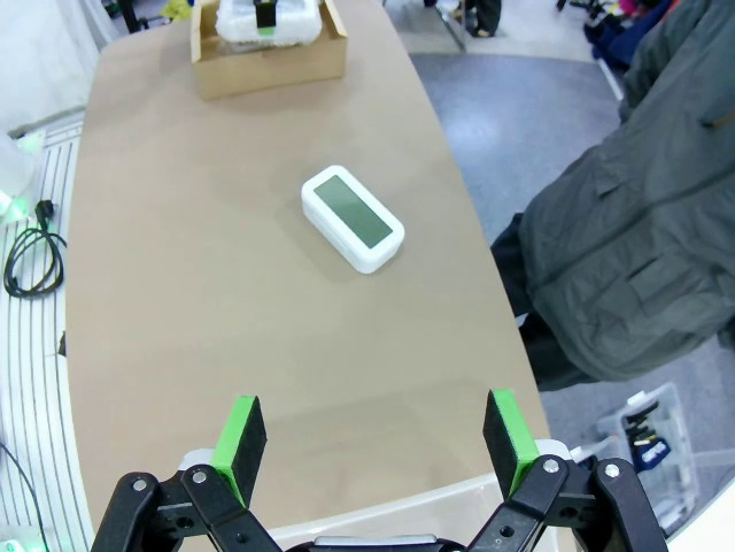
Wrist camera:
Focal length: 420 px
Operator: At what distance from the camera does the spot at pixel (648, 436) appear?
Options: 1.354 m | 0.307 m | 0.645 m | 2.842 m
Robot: 1.354 m
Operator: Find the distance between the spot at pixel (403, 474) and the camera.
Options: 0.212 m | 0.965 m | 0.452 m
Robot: 0.452 m
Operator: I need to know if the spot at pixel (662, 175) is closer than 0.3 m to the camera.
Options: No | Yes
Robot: No
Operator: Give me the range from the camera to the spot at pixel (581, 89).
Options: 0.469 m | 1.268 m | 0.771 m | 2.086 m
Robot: 2.086 m
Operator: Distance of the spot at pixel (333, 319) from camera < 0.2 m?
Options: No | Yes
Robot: No
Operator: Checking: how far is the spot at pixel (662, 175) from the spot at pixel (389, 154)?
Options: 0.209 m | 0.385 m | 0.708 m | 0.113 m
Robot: 0.385 m
